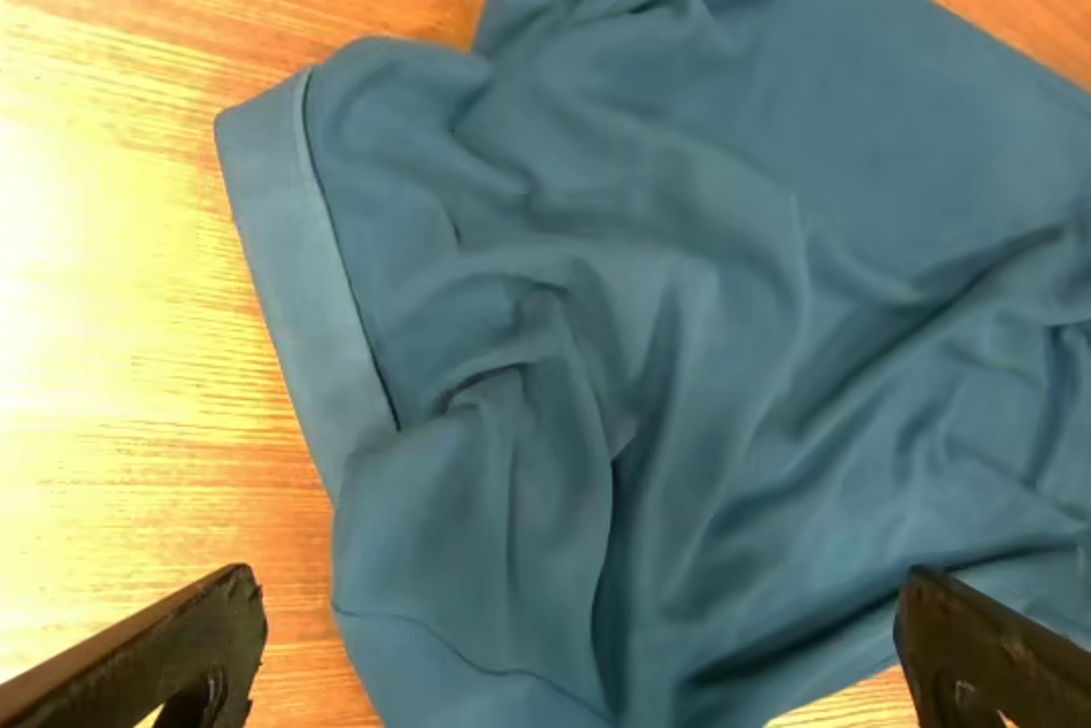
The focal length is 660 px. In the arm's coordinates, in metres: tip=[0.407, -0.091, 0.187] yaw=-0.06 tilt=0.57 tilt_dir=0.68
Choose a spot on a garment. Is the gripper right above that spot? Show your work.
Garment: pixel (708, 259)
Spot straight below the gripper: (380, 412)
Error right in the picture ≈ 0.144 m
Error up in the picture ≈ 0.067 m
Picture right, in the arm's axes = (cos(yaw), sin(yaw)) = (cos(-0.06), sin(-0.06)) = (0.998, -0.060)
Picture up, in the arm's axes = (-sin(yaw), cos(yaw)) = (0.060, 0.998)
Move = error right × picture right + error up × picture up = 0.144 × (0.998, -0.060) + 0.067 × (0.060, 0.998) = (0.148, 0.058) m
Goal = tip + move = (0.407, -0.091) + (0.148, 0.058) = (0.555, -0.033) m
Distance to move = √(0.148² + 0.058²) = 0.159 m
Lined up (within 0.02 m)? 0.159 ≥ 0.02, so no
